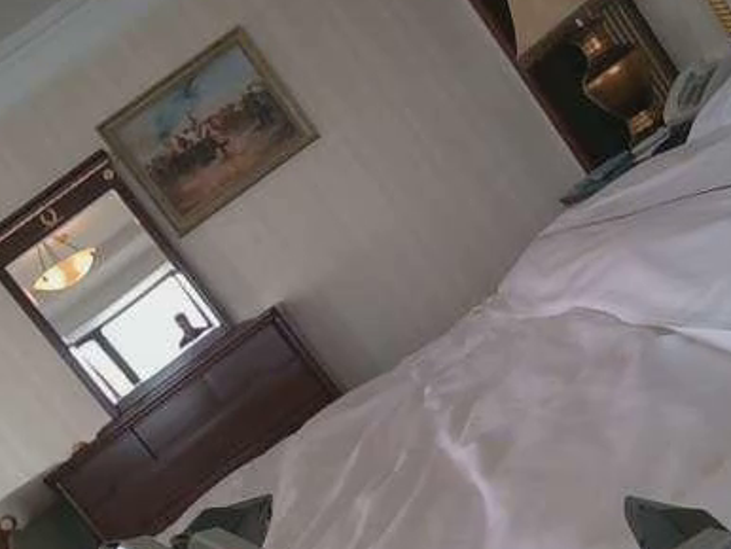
1. how far between point x=61, y=228 and point x=351, y=332
I need it in meters. Just the number.
1.36
2. camera to point x=127, y=303 longer than camera to point x=38, y=546? Yes or no?
Yes.
3. For my depth test, please say which of point x=430, y=534 and point x=597, y=288 is the farther object.
point x=597, y=288
4. How far does point x=61, y=228 lie from the point of view of this shot (meters)? Just the number.
3.39
